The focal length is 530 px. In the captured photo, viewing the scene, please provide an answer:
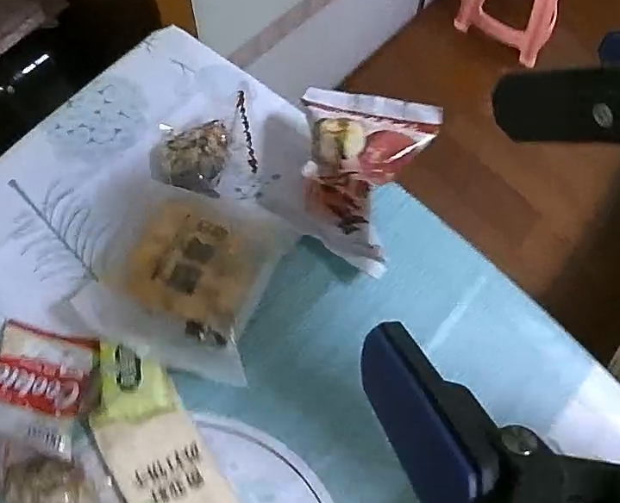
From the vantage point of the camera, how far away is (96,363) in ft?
1.002

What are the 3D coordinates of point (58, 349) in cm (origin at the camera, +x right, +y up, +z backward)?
(-15.5, -6.6, -30.5)

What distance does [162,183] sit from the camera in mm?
363

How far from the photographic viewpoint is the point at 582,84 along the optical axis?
0.111 meters

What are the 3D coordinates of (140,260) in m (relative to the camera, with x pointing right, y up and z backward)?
(-0.096, -0.006, -0.291)

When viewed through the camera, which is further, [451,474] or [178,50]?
[178,50]

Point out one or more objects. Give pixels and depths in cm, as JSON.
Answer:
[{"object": "table", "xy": [468, 290], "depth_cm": 35.2}, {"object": "square biscuit", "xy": [188, 270], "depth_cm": 29.3}, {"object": "red cookie packet", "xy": [39, 381], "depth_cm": 28.7}, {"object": "red-and-white bag", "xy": [345, 161], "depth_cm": 30.5}, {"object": "long cream packet", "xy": [173, 471], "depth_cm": 28.4}]

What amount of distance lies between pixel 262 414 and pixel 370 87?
104.6 cm

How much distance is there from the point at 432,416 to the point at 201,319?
0.674 ft

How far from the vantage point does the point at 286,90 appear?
101.1 centimetres

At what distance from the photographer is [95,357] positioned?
0.309 meters

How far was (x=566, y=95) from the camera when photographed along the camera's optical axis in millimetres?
115

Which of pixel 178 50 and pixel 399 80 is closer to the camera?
pixel 178 50

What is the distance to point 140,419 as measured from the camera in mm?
292

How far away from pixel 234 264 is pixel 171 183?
0.320 feet

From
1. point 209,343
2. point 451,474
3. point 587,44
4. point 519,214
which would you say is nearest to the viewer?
point 451,474

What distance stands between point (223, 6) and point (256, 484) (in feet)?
2.005

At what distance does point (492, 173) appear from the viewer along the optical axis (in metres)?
1.170
